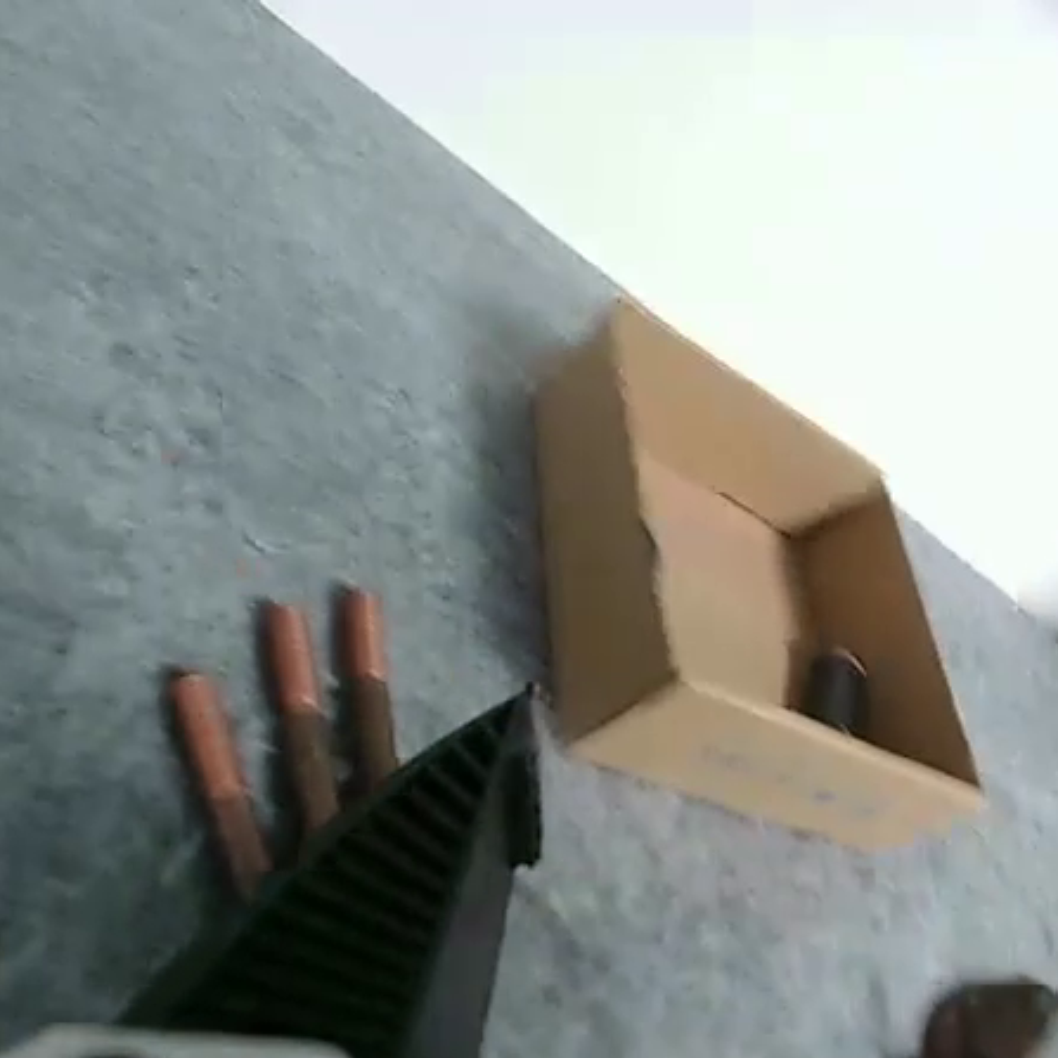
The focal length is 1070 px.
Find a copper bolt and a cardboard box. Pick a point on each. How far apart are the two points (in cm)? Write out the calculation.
Copper bolt: at (200, 704), depth ≈ 22.3 cm
Cardboard box: at (725, 545), depth ≈ 42.7 cm
Offset in the image plane ≈ 13.9 cm
Depth offset = 42.7 − 22.3 = 20.4 cm
Straight-line distance = √(offset in the image plane² + depth offset²) = √(13.9² + 20.4²) = 24.7 cm
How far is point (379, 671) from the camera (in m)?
0.262
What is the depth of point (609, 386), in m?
0.338
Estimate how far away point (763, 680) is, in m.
0.394
